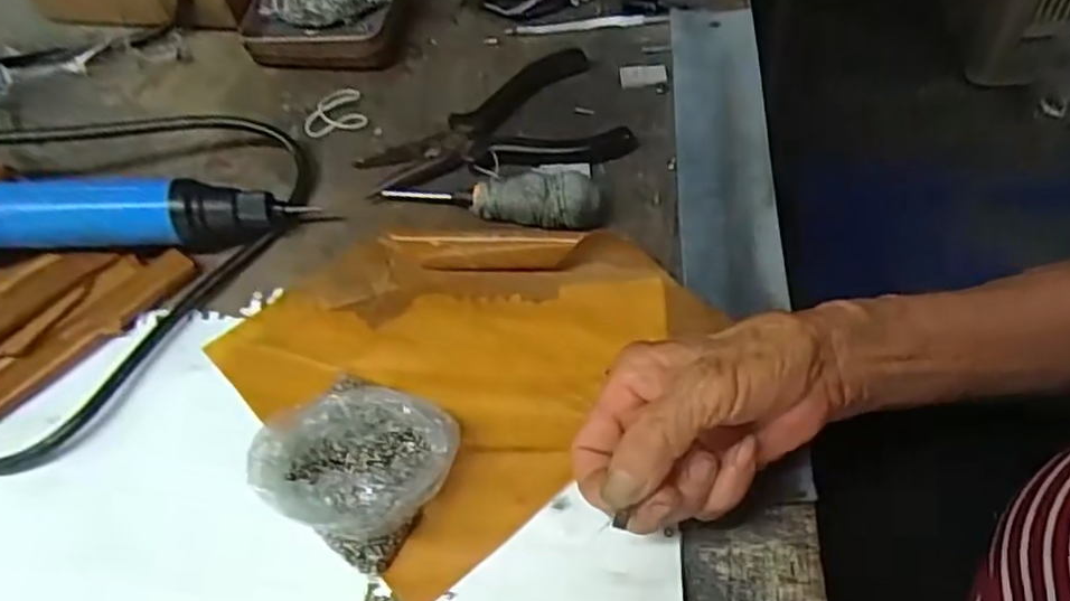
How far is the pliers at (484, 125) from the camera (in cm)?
44.3
